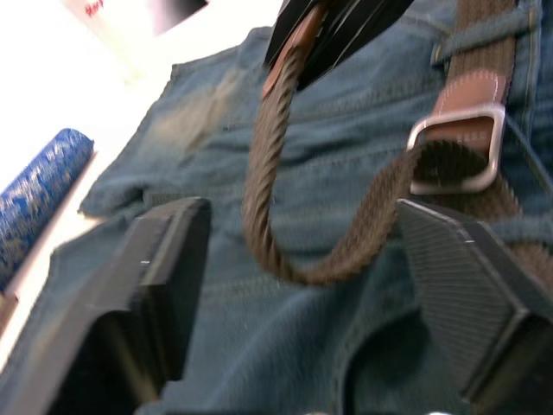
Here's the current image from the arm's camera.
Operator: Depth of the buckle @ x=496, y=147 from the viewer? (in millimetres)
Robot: Roughly 149 mm.
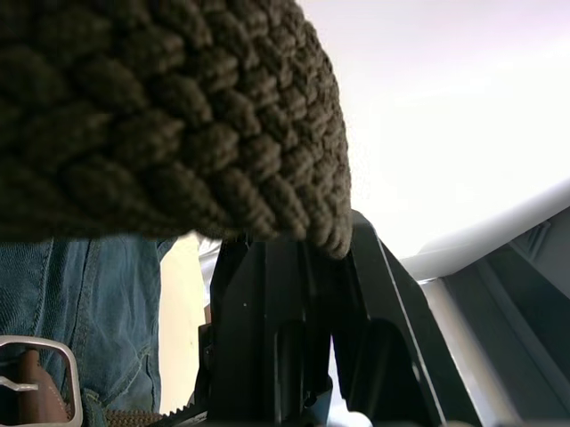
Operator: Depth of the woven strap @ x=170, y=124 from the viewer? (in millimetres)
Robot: Roughly 53 mm.
